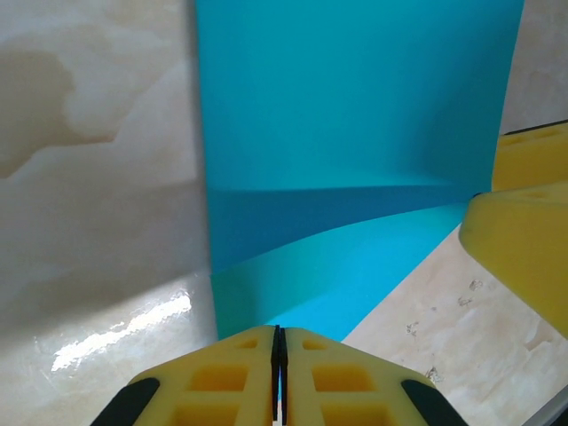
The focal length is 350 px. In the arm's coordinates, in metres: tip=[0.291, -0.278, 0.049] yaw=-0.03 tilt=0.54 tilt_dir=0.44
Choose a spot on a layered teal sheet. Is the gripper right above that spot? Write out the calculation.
Layered teal sheet: at (351, 113)
Where the gripper would land: (237, 296)
Gap right in the picture ≈ 0.041 m
Gap up in the picture ≈ 0.062 m
Picture right, in the arm's axes = (cos(yaw), sin(yaw)) = (cos(-0.03), sin(-0.03)) = (1.000, -0.030)
Picture up, in the arm's axes = (-sin(yaw), cos(yaw)) = (0.030, 1.000)
Move = gap right × picture right + gap up × picture up = 0.041 × (1.000, -0.030) + 0.062 × (0.030, 1.000) = (0.043, 0.061) m
New position = tip + move = (0.291, -0.278) + (0.043, 0.061) = (0.334, -0.217) m
Distance to move = √(0.043² + 0.061²) = 0.075 m
Lined up (within 0.02 m)? 0.075 ≥ 0.02, so no
